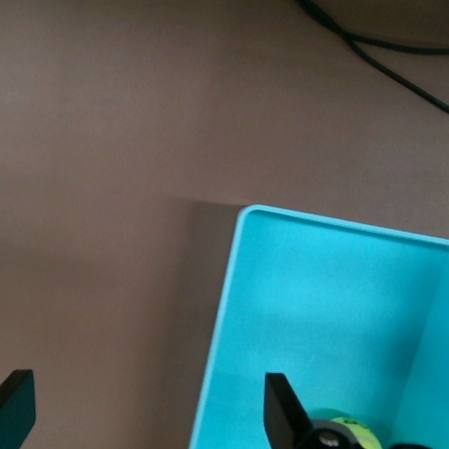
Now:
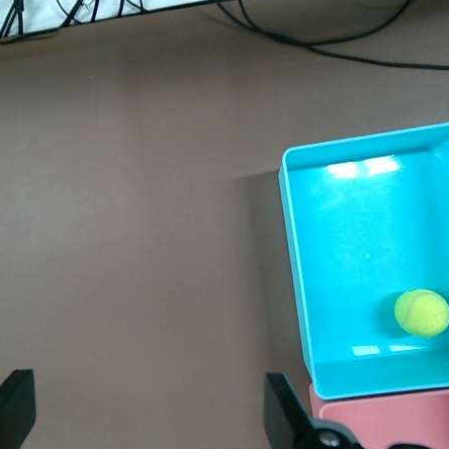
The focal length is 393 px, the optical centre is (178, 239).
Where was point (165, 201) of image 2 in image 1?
[70, 196]
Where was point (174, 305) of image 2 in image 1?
[45, 335]
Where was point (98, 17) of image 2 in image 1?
out of view
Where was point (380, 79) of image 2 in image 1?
[429, 128]
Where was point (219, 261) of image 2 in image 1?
[120, 300]
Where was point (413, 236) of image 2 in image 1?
[378, 351]
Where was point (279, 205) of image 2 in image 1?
[223, 255]
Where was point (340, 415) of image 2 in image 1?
out of view
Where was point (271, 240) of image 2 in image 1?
[197, 296]
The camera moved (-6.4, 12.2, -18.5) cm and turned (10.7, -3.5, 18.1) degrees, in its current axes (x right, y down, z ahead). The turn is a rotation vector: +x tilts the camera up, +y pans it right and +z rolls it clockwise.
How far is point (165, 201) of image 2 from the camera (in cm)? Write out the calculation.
In image 1: (70, 196)
Lens distortion: small
Without the rotation = (70, 196) rotated by (-10.7, 3.5, -18.1) degrees = (98, 300)
Shift in y = 300 - 201 = 99 px
Pixels from centre = 300 - 239 = 61 px
Depth = (focal length * move down - pixels from centre * move ahead) / shift = (393 * 12.2 - 61 * (-18.5)) / 99 = (4794.6 - (-1128.5)) / 99 = 5923.1 / 99 = 59.8 cm
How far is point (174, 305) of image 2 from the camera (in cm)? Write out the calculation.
In image 1: (45, 335)
Lens distortion: small
Without the rotation = (45, 335) rotated by (-10.7, 3.5, -18.1) degrees = (112, 450)
Shift in y = 450 - 305 = 145 px
Pixels from centre = 450 - 239 = 211 px
Depth = (focal length * move down - pixels from centre * move ahead) / shift = (393 * 12.2 - 211 * (-18.5)) / 145 = (4794.6 - (-3903.5)) / 145 = 8698.1 / 145 = 60.0 cm
